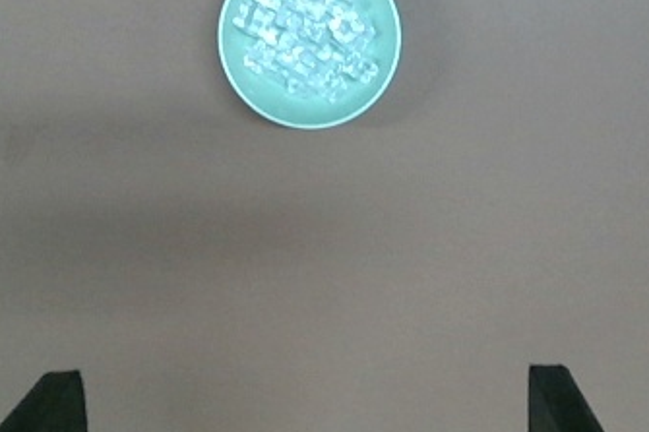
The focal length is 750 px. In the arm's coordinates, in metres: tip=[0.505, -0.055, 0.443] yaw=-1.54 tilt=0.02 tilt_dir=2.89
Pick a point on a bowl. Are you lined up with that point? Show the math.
Bowl: at (243, 84)
Going straight down, the gripper lands at: (340, 113)
Error right in the image ≈ -0.073 m
Error up in the image ≈ 0.022 m
Image right, in the arm's axes = (cos(yaw), sin(yaw)) = (cos(-1.54), sin(-1.54)) = (0.031, -1.000)
Image up, in the arm's axes = (-sin(yaw), cos(yaw)) = (1.000, 0.031)
Move = error right × image right + error up × image up = -0.073 × (0.031, -1.000) + 0.022 × (1.000, 0.031) = (0.020, 0.074) m
Target = tip + move = (0.505, -0.055) + (0.020, 0.074) = (0.525, 0.019) m
Length of the move = √(0.020² + 0.074²) = 0.077 m
Lined up (within 0.02 m)? 0.077 ≥ 0.02, so no
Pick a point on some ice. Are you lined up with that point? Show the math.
Ice: at (303, 35)
Going straight down, the gripper lands at: (340, 113)
Error right in the image ≈ -0.028 m
Error up in the image ≈ 0.057 m
Image right, in the arm's axes = (cos(yaw), sin(yaw)) = (cos(-1.54), sin(-1.54)) = (0.031, -1.000)
Image up, in the arm's axes = (-sin(yaw), cos(yaw)) = (1.000, 0.031)
Move = error right × image right + error up × image up = -0.028 × (0.031, -1.000) + 0.057 × (1.000, 0.031) = (0.056, 0.030) m
Target = tip + move = (0.505, -0.055) + (0.056, 0.030) = (0.561, -0.025) m
Length of the move = √(0.056² + 0.030²) = 0.064 m
Lined up (within 0.02 m)? 0.064 ≥ 0.02, so no
